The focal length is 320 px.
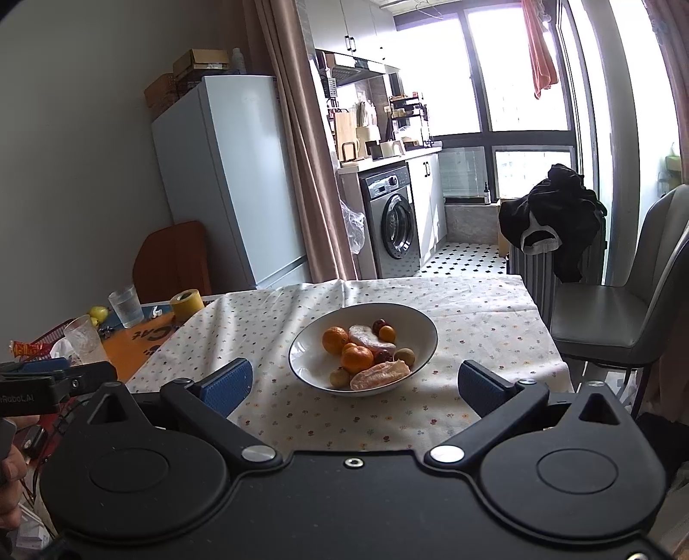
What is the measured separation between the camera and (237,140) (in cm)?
110.4

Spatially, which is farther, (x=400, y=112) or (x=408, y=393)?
(x=400, y=112)

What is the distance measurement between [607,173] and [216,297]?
6.252ft

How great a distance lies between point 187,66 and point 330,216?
38.03 inches

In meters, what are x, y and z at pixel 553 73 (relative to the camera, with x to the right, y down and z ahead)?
(1.215, -1.278, 1.345)

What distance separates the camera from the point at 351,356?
1.345 ft

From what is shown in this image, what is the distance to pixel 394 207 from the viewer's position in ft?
6.76

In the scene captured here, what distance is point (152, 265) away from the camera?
1252 mm

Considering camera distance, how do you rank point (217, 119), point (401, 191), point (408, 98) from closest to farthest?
point (217, 119), point (401, 191), point (408, 98)

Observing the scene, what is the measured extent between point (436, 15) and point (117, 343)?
324.4cm

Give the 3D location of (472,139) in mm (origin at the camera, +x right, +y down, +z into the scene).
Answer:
(1069, -1301, 2543)

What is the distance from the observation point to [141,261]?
126.3 cm

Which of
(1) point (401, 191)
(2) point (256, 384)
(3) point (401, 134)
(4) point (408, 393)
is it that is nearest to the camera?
(4) point (408, 393)

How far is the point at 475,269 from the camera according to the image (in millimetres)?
2358

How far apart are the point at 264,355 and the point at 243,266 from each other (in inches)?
31.75

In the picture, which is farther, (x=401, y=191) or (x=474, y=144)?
(x=474, y=144)

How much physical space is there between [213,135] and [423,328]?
104.4 cm

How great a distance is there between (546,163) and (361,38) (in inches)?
72.72

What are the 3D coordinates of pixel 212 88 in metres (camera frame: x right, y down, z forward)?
(-0.528, -0.733, 0.961)

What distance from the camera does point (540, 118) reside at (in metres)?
2.10

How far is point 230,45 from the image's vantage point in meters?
1.25

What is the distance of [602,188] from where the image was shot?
1392 mm

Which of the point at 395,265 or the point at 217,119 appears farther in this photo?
the point at 395,265
